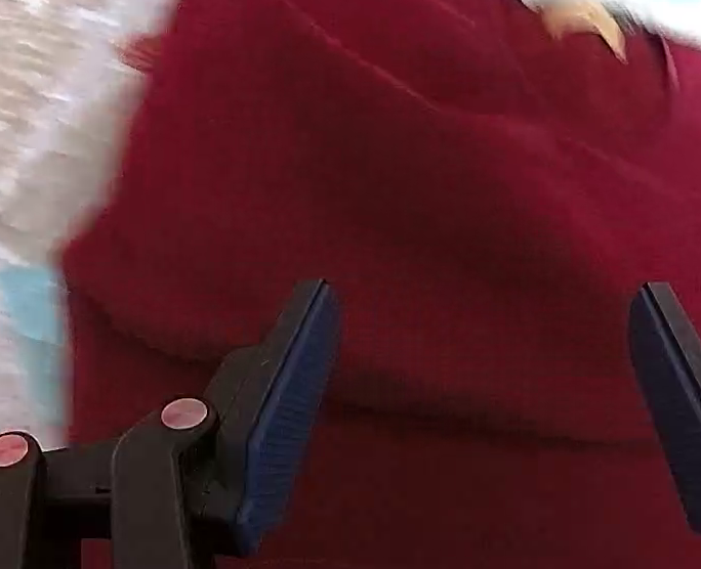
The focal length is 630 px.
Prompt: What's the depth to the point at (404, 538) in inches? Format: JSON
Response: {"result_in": 6.5}

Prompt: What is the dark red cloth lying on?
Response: The dark red cloth is lying on a whitish surface with light blue patches.

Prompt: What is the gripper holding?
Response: Nothing, its jaws are open.

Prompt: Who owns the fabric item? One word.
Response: Unknown

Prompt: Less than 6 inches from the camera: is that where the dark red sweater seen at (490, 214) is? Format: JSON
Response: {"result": false}

